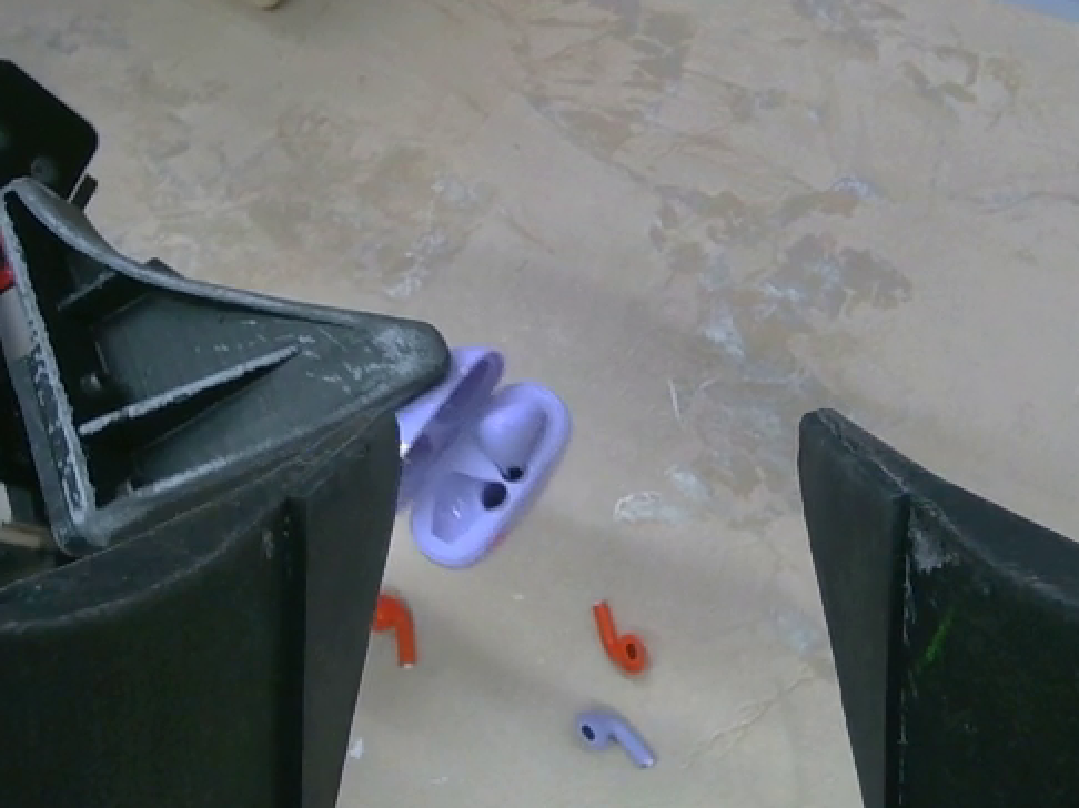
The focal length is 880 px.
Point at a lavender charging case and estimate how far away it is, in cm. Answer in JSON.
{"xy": [485, 447], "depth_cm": 20.9}
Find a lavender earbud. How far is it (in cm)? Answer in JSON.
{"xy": [598, 724], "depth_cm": 34.0}
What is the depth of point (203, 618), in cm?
7.8
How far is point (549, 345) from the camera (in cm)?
41.5
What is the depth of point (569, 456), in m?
0.39
